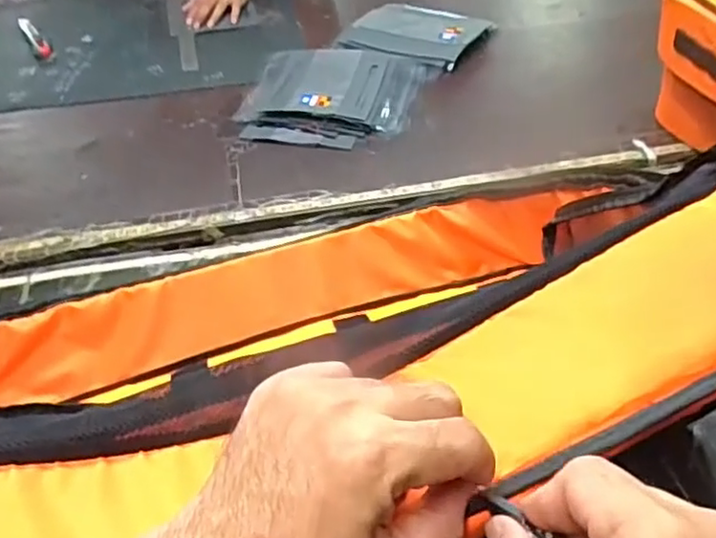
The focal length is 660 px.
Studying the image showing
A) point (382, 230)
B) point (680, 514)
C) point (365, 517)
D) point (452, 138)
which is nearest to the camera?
point (680, 514)

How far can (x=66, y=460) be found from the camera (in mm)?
349

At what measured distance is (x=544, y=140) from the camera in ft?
3.28

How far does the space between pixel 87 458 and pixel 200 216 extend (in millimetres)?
535

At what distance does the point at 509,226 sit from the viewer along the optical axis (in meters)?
0.74

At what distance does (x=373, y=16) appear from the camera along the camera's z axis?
4.179ft

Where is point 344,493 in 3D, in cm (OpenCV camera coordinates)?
(-0.5, 8.4, 24.7)

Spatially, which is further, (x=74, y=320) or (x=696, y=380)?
(x=74, y=320)

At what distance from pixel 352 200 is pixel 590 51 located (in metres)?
0.62

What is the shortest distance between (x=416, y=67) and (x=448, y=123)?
6.25 inches

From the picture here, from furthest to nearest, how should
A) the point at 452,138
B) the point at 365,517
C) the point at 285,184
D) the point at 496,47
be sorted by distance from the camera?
the point at 496,47 > the point at 452,138 > the point at 285,184 > the point at 365,517

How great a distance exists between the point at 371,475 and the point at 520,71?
1016 mm

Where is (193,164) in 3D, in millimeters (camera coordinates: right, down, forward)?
(-240, -153, 959)

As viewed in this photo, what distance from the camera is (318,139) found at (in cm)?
98.3

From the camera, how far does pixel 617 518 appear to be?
8.87 inches

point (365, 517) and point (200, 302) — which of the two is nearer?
point (365, 517)

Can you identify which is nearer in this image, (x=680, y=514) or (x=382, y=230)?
(x=680, y=514)

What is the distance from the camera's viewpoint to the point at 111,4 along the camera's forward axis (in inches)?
54.52

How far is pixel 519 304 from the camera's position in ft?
1.34

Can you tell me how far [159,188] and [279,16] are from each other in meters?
0.58

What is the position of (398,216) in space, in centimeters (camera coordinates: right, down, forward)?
(4.6, -5.9, 74.7)

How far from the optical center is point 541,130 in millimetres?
1018

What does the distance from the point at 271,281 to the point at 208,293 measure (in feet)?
0.22
